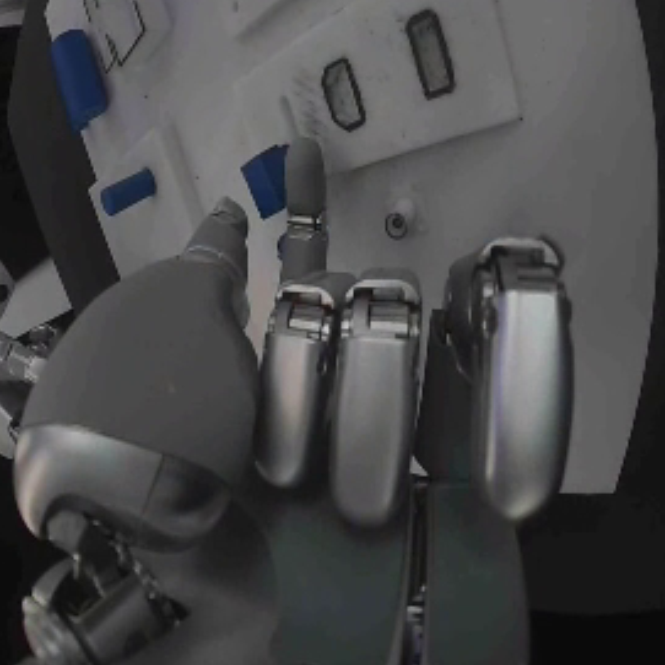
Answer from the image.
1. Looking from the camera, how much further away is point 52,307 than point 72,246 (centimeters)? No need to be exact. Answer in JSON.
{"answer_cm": 74}
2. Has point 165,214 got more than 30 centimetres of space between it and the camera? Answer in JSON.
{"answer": false}
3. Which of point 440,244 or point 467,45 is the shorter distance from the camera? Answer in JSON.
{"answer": "point 467,45"}
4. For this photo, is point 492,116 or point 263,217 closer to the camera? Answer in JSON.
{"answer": "point 492,116"}
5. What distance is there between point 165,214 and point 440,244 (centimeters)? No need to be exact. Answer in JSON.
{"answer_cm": 17}
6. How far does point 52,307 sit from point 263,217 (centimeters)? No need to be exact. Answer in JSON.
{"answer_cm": 152}
